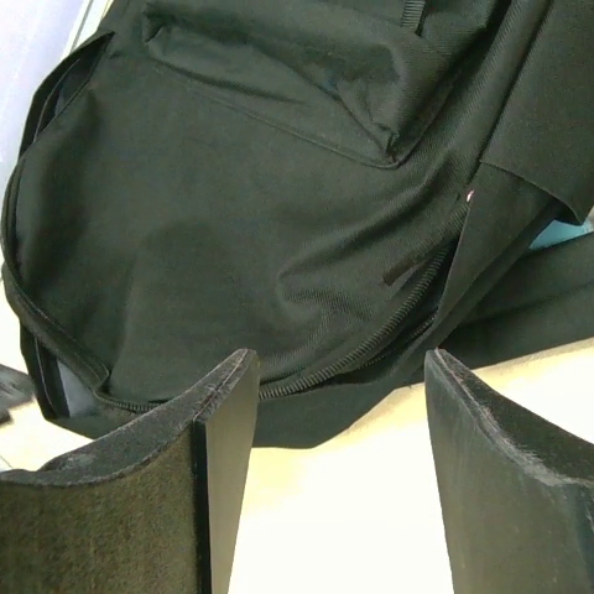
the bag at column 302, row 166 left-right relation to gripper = Left.
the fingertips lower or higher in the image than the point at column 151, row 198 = Lower.
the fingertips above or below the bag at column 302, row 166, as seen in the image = Below.
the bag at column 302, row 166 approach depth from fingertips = 0.15 metres.
